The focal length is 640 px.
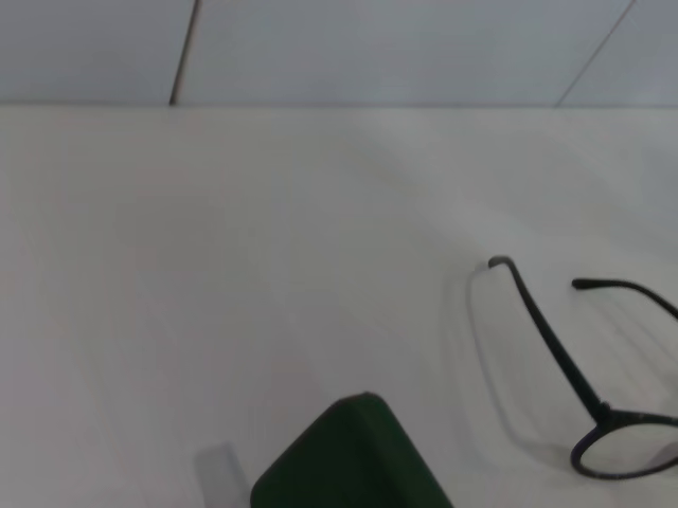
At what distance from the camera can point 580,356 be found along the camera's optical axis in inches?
15.89

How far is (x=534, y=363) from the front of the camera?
39.1 centimetres

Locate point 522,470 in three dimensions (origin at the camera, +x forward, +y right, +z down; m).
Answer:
(0.337, 0.099, 0.111)

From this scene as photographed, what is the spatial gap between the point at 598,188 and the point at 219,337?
36.6cm

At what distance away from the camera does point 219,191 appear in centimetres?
40.1

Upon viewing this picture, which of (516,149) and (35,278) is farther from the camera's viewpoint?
(516,149)

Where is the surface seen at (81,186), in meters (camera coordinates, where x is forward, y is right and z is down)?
(0.365, -0.141, -0.039)

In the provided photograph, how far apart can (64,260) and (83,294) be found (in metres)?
0.024

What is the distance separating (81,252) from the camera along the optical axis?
340mm

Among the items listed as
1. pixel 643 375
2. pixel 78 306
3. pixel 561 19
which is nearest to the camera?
pixel 78 306

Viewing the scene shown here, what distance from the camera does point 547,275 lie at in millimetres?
443

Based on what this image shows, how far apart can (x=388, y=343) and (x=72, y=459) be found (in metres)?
0.171

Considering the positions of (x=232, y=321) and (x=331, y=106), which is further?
(x=331, y=106)

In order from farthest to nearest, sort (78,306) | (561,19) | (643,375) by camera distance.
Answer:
(561,19) > (643,375) > (78,306)

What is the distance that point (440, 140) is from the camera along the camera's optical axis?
1.694 ft

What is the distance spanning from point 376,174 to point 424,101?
113 mm

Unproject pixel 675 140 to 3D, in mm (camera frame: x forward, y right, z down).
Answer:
(683, 359, -122)

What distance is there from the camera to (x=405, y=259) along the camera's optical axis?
41.2cm

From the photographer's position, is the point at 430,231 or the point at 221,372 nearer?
the point at 221,372

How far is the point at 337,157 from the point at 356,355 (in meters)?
0.162

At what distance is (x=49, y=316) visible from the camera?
1.014ft

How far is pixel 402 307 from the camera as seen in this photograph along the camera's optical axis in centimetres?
38.5

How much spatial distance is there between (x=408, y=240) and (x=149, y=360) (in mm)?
187
